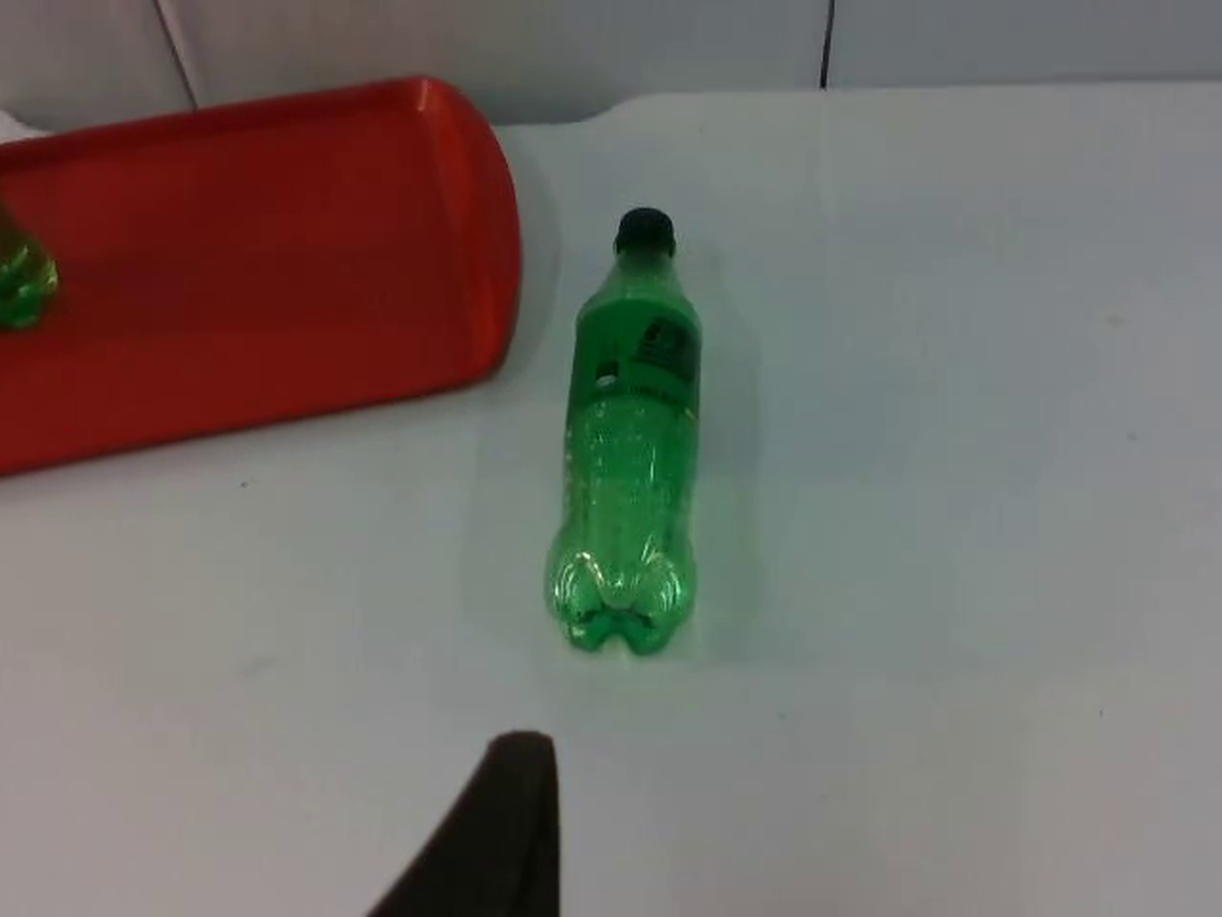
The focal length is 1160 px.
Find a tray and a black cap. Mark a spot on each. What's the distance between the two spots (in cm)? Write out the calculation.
Tray: at (298, 256), depth: about 65.0 cm
Black cap: at (646, 230), depth: about 59.3 cm
Gap in the image plane: about 19.1 cm
Depth gap = 65.0 - 59.3 = 5.7 cm
Distance = sqrt(gap in the image plane^2 + depth gap^2) = sqrt(19.1^2 + 5.7^2) = 19.9 cm
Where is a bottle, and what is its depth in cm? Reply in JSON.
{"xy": [621, 568], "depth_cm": 46.2}
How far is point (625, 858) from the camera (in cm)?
44.4
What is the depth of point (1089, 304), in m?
0.60
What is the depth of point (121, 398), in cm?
59.1
